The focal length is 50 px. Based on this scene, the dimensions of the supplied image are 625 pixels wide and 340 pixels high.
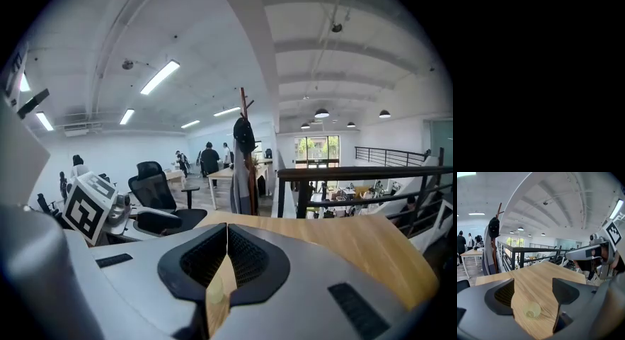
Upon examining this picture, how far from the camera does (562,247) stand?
6640mm

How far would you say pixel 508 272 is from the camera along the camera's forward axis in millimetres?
464

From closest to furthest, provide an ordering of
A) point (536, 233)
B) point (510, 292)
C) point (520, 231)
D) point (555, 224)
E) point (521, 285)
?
1. point (510, 292)
2. point (521, 285)
3. point (555, 224)
4. point (520, 231)
5. point (536, 233)

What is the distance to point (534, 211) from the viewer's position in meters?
3.06

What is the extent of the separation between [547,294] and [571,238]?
20.879 feet

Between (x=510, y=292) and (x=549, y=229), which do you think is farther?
(x=549, y=229)

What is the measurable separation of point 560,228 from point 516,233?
5.55 m

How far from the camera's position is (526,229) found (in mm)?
6184

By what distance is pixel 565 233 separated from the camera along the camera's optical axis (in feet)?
17.39

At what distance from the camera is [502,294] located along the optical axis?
0.141 ft

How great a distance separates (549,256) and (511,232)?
5.99m

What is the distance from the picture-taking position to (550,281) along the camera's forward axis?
483mm

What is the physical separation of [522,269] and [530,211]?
4407 millimetres

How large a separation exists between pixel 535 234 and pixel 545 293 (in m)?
7.37

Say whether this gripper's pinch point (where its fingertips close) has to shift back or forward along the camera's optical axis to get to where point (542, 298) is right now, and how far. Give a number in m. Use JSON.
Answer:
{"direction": "forward", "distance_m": 0.177}

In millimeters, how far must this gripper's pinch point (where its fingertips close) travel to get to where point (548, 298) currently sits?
324

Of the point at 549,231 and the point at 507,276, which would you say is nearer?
the point at 507,276

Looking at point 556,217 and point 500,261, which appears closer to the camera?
point 500,261

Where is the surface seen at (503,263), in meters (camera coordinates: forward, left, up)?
(1.543, 1.433, -0.282)

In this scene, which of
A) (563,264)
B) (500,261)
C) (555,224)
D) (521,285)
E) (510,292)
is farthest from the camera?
(555,224)

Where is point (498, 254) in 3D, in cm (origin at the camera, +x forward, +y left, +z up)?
(266.2, 291.1, 9.1)

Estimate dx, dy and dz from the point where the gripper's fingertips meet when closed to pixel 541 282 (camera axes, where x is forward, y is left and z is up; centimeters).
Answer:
(34.7, -1.6, -20.6)

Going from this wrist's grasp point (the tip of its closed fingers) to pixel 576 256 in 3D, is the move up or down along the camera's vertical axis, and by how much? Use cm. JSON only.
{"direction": "up", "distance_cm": 4.9}

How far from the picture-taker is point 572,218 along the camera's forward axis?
10.199ft

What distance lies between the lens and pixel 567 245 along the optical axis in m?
6.24

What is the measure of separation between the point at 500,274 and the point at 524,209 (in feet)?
14.29

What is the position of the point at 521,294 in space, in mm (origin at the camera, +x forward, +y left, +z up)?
(279, 130, -276)
